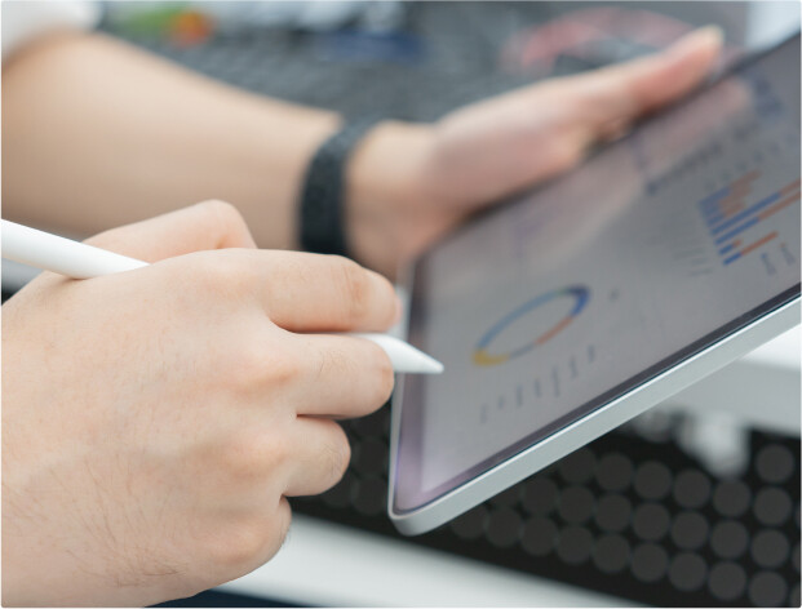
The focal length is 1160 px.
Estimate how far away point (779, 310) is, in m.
0.356
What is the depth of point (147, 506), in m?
0.368
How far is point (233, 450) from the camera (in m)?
0.366
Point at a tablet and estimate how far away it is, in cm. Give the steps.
Pixel: (602, 294)
Opposite edges: (389, 496), (796, 116)
Size in the image = √((796 - 389)² + (496 - 116)²) = 557 px
True size ≈ 20.0 cm
Distance from the camera = focal length · true size / size in the image = 1160 · 20.0 / 557 = 41.7 cm
